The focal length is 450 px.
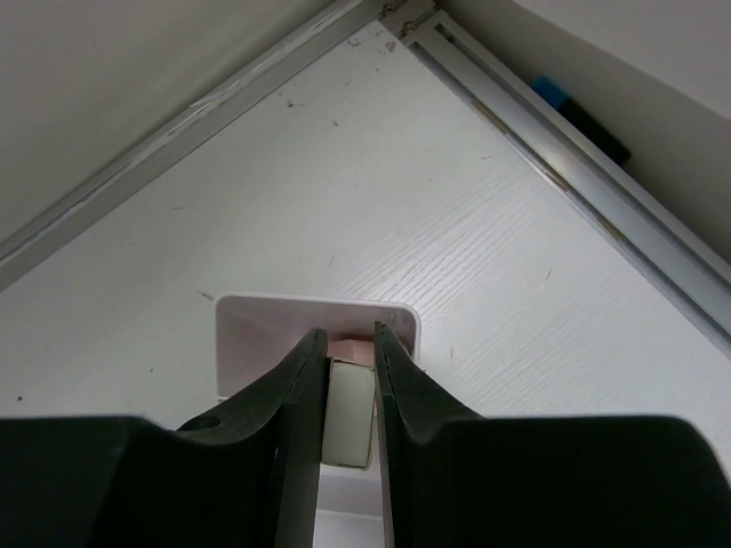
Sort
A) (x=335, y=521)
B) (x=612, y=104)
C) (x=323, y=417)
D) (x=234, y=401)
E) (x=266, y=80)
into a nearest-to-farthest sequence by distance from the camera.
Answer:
(x=234, y=401) → (x=323, y=417) → (x=335, y=521) → (x=612, y=104) → (x=266, y=80)

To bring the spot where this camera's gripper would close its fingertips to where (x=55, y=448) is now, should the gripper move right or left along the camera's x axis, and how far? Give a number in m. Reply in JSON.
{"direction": "left", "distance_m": 0.017}

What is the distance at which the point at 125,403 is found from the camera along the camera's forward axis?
33.7cm

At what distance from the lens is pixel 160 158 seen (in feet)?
1.289

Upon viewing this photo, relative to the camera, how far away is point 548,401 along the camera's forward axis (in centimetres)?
31.3

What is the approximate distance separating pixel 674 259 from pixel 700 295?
0.031 metres

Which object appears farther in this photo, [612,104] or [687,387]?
[612,104]

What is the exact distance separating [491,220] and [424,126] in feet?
0.324

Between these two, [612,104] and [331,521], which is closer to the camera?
[331,521]

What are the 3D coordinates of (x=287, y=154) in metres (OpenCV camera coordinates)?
(-0.068, -0.104, 0.381)

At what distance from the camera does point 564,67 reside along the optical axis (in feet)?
1.184

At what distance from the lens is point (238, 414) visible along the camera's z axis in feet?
0.254

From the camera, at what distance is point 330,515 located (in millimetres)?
303

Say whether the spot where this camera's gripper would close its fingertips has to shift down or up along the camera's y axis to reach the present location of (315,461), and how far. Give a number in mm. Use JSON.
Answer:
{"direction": "down", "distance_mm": 29}

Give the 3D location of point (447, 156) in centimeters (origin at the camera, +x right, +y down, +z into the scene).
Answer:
(6.5, -9.8, 36.7)

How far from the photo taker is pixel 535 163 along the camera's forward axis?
14.48 inches

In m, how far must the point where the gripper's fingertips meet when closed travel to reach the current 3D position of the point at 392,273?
0.199

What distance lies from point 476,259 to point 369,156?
12.2 centimetres

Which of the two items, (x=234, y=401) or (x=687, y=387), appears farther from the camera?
(x=687, y=387)

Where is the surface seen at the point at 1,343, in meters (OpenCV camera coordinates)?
(-0.293, 0.053, 0.357)

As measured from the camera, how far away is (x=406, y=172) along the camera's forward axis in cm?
36.7

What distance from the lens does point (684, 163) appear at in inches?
12.93

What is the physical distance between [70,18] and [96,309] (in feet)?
0.677

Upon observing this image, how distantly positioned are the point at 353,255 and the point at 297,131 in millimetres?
123

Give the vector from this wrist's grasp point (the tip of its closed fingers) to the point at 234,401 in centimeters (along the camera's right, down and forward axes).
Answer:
(-2.0, 0.5, -6.3)

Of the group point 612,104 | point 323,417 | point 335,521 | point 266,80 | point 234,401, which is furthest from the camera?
point 266,80

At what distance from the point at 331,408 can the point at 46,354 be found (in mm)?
327
